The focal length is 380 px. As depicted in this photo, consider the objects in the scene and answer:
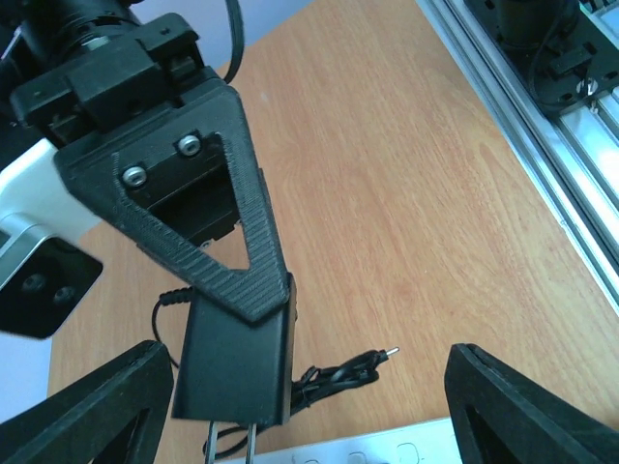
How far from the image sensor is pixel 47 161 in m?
0.15

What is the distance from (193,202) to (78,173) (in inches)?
2.15

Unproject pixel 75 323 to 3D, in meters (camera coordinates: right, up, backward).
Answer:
(-0.361, -0.147, -0.587)

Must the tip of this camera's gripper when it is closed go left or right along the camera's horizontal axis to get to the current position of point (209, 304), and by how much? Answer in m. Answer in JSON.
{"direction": "left", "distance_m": 0.033}

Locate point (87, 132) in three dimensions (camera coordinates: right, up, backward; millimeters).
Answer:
(-76, 33, -130)

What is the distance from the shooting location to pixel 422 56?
43.4 cm

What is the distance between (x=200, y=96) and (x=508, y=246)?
292 millimetres

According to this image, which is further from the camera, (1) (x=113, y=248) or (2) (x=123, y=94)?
(1) (x=113, y=248)

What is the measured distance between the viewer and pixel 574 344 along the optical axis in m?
0.28

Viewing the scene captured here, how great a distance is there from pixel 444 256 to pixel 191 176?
271mm

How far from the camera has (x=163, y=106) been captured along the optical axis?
0.13m

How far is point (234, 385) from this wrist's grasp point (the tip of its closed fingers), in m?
0.03

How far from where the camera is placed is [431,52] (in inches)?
16.87

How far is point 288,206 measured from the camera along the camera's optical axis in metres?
0.46

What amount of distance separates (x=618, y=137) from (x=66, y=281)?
1.328ft

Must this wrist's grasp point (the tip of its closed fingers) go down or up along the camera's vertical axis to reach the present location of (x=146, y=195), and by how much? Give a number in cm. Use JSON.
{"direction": "up", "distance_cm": 4.6}

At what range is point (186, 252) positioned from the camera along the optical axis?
4.80 inches

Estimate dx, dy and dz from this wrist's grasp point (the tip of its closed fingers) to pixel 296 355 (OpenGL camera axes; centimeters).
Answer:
(-1.1, -9.5, -29.1)

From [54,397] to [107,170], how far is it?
0.260 feet

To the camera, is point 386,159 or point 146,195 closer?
point 146,195

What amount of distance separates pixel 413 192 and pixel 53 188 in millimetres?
313

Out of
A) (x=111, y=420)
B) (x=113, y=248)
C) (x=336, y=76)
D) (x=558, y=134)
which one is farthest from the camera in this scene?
(x=113, y=248)

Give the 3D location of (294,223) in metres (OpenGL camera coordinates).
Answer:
(-0.014, 0.006, -0.443)

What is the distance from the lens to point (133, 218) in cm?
12.2

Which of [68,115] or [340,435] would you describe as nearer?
[68,115]

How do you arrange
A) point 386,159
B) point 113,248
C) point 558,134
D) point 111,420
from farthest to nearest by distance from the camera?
point 113,248 → point 386,159 → point 558,134 → point 111,420

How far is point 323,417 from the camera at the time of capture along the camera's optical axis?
13.86 inches
